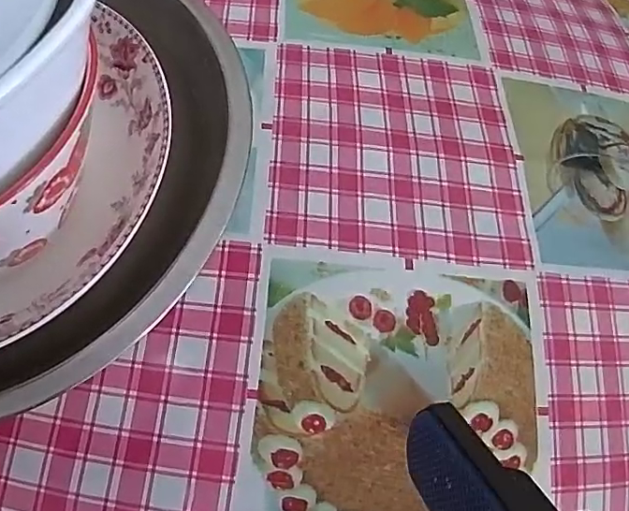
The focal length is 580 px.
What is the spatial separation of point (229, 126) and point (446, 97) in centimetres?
14.8

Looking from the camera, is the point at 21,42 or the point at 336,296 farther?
the point at 336,296

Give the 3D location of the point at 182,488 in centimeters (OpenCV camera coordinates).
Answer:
(-4.2, 8.1, 18.5)

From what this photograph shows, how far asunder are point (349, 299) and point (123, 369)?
3.60 inches

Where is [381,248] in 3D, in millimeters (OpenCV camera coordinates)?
(28, -3, 242)

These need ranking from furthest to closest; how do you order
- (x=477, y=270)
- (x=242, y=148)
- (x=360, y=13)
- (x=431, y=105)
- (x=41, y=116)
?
(x=360, y=13) > (x=431, y=105) > (x=477, y=270) > (x=242, y=148) > (x=41, y=116)

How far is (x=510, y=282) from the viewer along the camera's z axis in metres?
0.243

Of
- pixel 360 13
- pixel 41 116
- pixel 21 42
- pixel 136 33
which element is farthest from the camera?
pixel 360 13

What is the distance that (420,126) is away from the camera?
0.912 feet

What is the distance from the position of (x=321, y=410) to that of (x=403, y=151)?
0.418 ft

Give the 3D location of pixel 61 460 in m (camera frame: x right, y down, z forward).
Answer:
(-0.086, 0.075, 0.181)

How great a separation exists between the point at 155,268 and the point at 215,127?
0.056 meters

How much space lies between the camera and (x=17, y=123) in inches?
4.54

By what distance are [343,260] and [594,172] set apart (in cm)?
15.5

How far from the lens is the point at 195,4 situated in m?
0.218

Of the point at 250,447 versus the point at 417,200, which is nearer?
the point at 250,447

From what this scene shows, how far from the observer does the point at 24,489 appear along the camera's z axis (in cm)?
17.4

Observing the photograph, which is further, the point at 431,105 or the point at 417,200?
the point at 431,105

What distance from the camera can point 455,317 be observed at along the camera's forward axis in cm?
23.1

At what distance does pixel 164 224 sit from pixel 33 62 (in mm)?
73

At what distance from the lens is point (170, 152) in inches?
7.30

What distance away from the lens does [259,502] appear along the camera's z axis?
0.186 meters

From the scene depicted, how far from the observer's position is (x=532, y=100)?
0.299m
